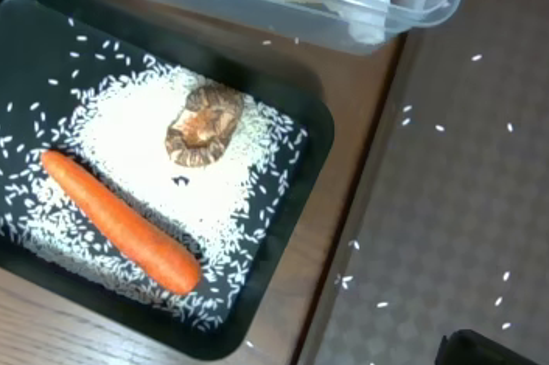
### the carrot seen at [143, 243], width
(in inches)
1.0 in, roughly.

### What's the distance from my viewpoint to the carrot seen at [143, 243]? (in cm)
About 33.8 cm.

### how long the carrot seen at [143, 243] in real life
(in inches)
I'd guess 5.4 in.

